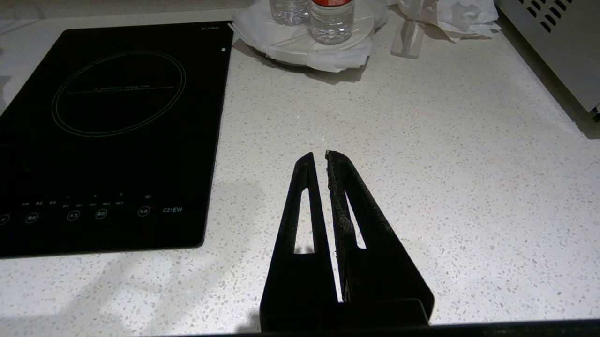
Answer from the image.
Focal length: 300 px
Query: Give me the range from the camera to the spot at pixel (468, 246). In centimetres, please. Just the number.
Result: 29.1
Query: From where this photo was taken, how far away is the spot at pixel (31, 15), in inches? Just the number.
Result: 21.7
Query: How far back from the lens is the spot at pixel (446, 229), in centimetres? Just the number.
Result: 30.1
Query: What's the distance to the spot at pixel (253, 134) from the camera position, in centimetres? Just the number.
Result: 38.0
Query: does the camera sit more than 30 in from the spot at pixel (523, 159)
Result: Nope
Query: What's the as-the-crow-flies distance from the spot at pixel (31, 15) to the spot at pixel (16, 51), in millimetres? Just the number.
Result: 107
